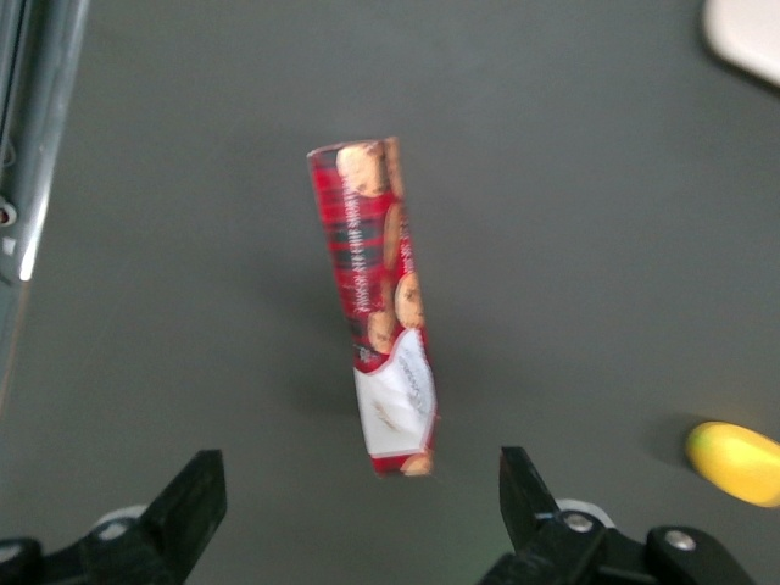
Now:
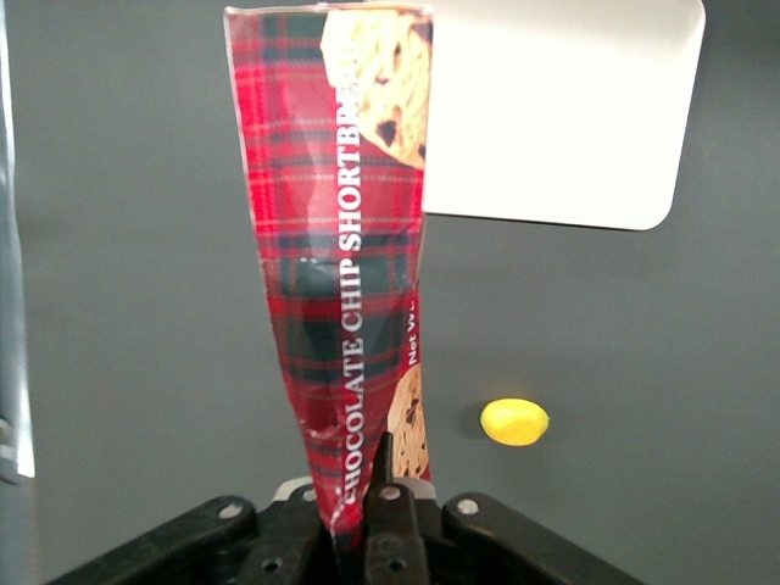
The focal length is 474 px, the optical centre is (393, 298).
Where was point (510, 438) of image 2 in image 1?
[735, 487]
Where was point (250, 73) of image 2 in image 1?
moved
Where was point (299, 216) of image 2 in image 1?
moved
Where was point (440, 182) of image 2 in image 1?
out of view
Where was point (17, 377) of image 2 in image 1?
[52, 137]
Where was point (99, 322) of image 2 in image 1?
[197, 96]
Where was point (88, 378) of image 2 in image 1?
[153, 178]
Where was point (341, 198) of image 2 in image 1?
moved
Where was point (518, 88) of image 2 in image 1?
out of view
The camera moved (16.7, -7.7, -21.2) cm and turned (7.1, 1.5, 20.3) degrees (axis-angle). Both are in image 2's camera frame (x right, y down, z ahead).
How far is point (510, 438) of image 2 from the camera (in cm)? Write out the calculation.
Match in image 1: (735, 487)
Lens distortion: small
Corrected for the turn = (735, 487) rotated by (-7.1, -1.5, -20.3) degrees = (785, 418)
Parallax in x = 785 − 510 = 275 px
Pixels from centre = 785 − 393 = 392 px
Depth = (focal length × move right − pixels from centre × move ahead) ÷ parallax = (474 × 16.7 − 392 × (-21.2)) ÷ 275 = (7915.8 − (-8310.4)) ÷ 275 = 16226.2 ÷ 275 = 59.0 cm
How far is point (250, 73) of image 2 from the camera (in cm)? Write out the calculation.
Match in image 1: it moved, so can't triangulate
Depth ≈ 8.7 cm
